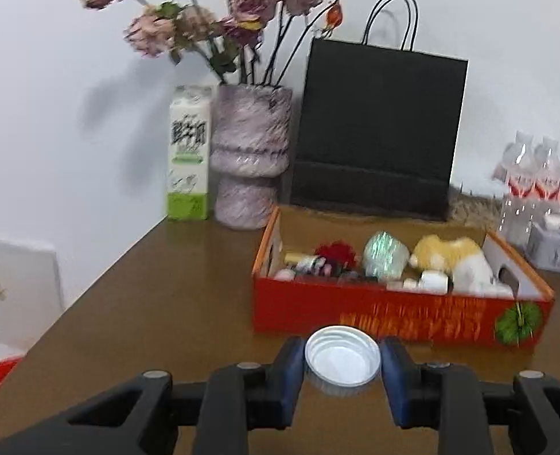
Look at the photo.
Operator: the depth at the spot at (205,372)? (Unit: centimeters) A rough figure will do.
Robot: 38 centimeters
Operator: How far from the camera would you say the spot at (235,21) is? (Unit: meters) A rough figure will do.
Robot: 0.54 meters
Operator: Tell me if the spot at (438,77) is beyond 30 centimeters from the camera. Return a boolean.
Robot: true
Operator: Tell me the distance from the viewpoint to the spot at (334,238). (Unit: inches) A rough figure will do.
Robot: 25 inches
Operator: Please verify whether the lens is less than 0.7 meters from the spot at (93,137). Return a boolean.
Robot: false
